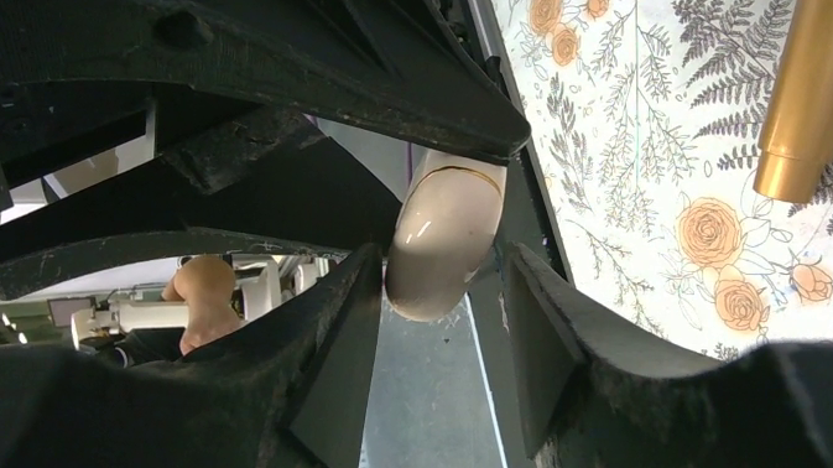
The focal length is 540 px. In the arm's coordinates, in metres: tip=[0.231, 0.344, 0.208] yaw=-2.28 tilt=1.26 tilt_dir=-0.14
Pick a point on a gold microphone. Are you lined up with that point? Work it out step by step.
Gold microphone: at (826, 45)
Going straight down, the gripper lands at: (813, 236)
Offset right in the picture ≈ 0.022 m
Offset up in the picture ≈ 0.081 m
Picture right, in the arm's axes = (cos(yaw), sin(yaw)) = (cos(-2.28), sin(-2.28)) = (-0.651, -0.759)
Picture up, in the arm's axes = (-sin(yaw), cos(yaw)) = (0.759, -0.651)
Move = offset right × picture right + offset up × picture up = 0.022 × (-0.651, -0.759) + 0.081 × (0.759, -0.651) = (0.047, -0.069) m
Target = tip + move = (0.231, 0.344) + (0.047, -0.069) = (0.278, 0.275) m
Length of the move = √(0.047² + (-0.069)²) = 0.083 m
Lined up (within 0.02 m)? 0.083 ≥ 0.02, so no
